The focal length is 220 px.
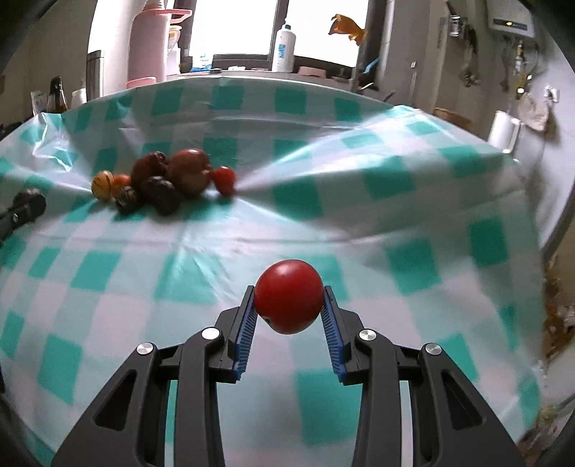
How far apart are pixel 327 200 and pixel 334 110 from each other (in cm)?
22.2

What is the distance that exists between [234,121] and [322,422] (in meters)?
0.40

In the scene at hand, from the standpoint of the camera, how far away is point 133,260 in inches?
7.29

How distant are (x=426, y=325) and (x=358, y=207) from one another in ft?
0.49

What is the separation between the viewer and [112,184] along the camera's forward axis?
247 millimetres

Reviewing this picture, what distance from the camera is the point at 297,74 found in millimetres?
801

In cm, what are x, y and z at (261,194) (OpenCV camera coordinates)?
(-3.5, -5.8, 29.0)

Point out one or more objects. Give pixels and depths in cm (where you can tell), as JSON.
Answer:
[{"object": "white bottle", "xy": [286, 47]}, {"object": "small tomato", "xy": [225, 180], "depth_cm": 28.1}, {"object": "orange", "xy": [121, 181], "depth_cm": 24.8}, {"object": "pink flask", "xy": [149, 43]}, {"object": "striped yellow fruit", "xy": [102, 184], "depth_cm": 23.8}, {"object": "steel flask", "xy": [94, 72]}]

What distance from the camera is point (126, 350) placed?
118mm

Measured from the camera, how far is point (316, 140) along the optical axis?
0.34 meters

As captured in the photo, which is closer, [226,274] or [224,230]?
[226,274]

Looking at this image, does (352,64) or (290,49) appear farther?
(352,64)

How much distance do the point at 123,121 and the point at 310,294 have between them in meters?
0.43

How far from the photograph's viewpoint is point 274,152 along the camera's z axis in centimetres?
33.2

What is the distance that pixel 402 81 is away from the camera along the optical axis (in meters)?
0.77

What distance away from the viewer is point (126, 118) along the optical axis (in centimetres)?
28.2

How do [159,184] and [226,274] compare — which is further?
[159,184]

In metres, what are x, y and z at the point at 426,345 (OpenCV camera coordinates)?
(0.053, 0.041, 0.066)
